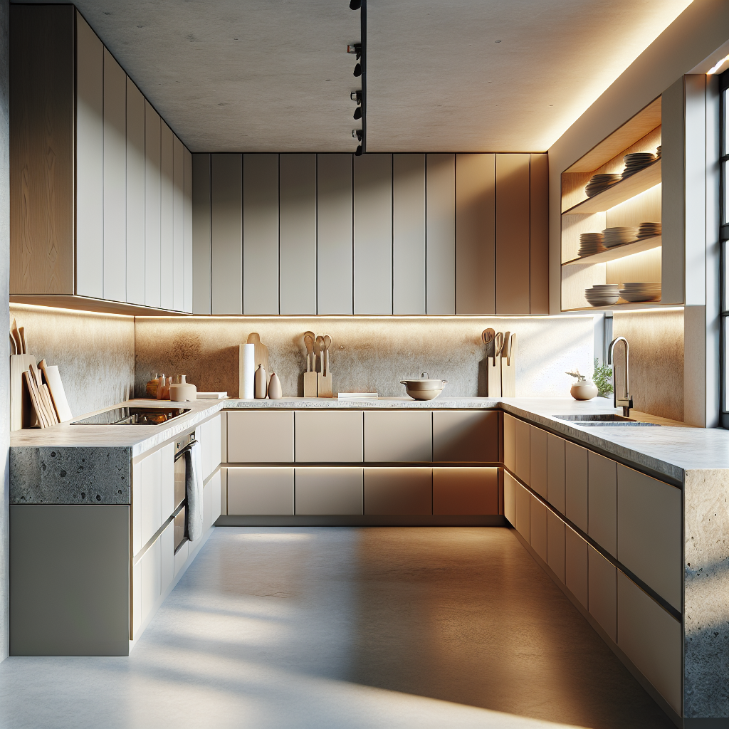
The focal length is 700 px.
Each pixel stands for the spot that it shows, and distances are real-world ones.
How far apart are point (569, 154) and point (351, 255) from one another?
5.54 ft

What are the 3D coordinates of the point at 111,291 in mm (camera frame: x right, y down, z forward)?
(-1217, -351, 3375)

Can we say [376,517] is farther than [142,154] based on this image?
Yes

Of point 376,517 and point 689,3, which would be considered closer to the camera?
point 689,3

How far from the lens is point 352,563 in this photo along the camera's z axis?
4188 millimetres

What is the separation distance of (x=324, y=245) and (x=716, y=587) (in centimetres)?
374

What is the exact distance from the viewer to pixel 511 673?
274 centimetres

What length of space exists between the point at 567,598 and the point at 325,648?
1355 millimetres

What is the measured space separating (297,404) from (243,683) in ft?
8.42

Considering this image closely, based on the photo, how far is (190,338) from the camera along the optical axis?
567 cm

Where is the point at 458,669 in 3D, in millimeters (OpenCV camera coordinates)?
(374, 1209, 2783)

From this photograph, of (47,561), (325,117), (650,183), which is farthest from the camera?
(325,117)

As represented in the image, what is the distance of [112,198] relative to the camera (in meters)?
3.42

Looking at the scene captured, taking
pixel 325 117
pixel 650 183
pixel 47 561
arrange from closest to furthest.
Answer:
pixel 47 561 → pixel 650 183 → pixel 325 117

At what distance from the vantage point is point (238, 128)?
4703mm

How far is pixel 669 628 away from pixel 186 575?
264cm

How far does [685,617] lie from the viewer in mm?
2205

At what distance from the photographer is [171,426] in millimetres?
3496

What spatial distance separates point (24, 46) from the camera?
2965mm

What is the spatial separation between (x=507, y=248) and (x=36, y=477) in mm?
3687

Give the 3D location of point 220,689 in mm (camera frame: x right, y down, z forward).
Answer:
(-539, 1214, 2623)

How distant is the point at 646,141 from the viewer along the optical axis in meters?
3.97

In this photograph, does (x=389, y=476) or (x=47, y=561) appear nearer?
(x=47, y=561)
